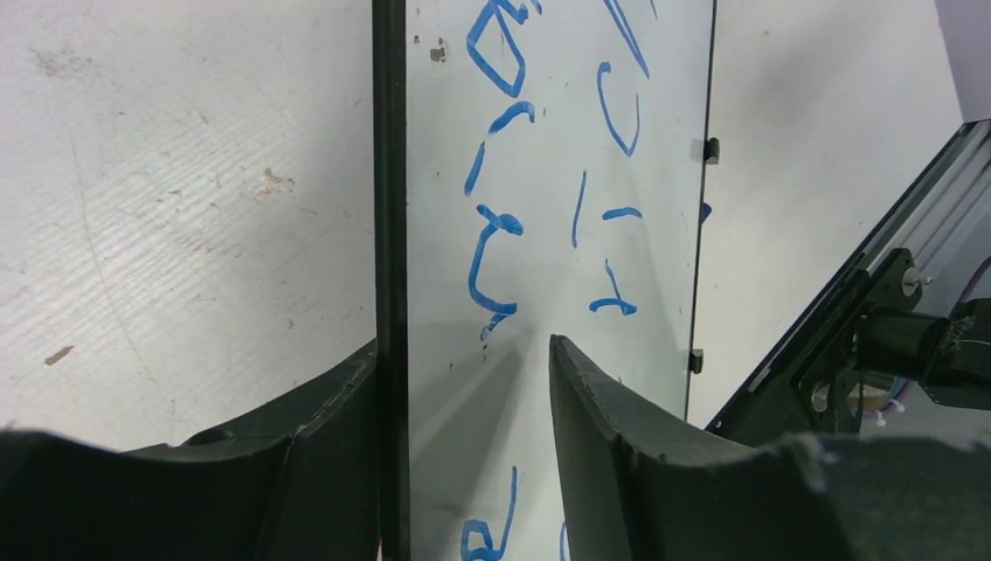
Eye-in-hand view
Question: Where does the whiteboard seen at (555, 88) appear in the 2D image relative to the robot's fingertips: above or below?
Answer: above

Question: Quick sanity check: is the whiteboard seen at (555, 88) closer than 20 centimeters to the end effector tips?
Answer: yes

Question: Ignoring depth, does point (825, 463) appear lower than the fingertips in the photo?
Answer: yes

